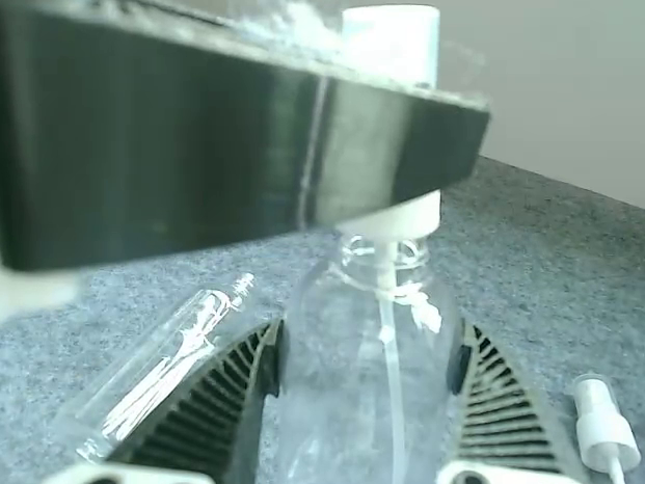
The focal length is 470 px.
which one is more distant the spot at pixel (128, 377) or the spot at pixel (345, 441) -> The spot at pixel (128, 377)
which one is more distant the spot at pixel (593, 427) or the spot at pixel (574, 112) -> The spot at pixel (574, 112)
which one is more distant the spot at pixel (225, 383) or the spot at pixel (581, 127) -> The spot at pixel (581, 127)
How far back from the lens is the spot at pixel (515, 213)? -> 37.2 cm
The spot at pixel (515, 213) is how far from the spot at pixel (574, 112)? -> 10.4 cm
distance the spot at pixel (345, 441) and the spot at pixel (593, 427) -> 14.8 cm
Report the point-to-point distance between the spot at pixel (225, 383) and the spot at pixel (581, 127). -> 39.8 cm
